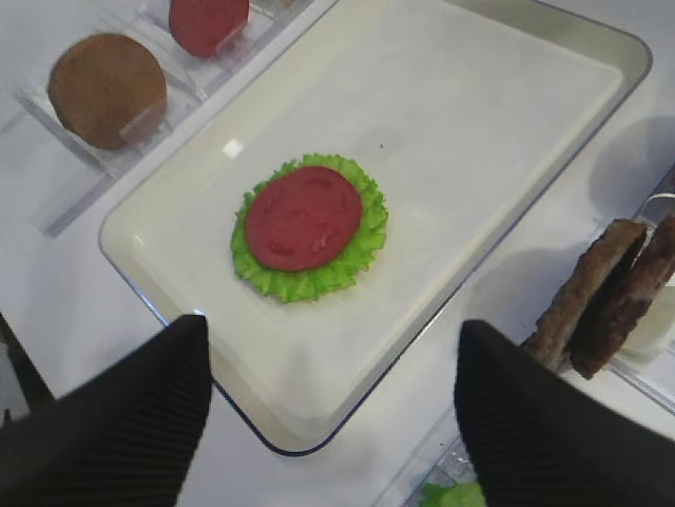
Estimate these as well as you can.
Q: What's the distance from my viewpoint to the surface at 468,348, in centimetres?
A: 11.1 cm.
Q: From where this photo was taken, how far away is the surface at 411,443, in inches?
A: 11.9 in.
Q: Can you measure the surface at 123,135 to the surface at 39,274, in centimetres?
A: 13.5 cm.
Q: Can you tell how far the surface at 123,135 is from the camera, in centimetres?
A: 44.3 cm.
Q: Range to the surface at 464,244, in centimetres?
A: 34.6 cm.
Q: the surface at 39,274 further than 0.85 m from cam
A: No.
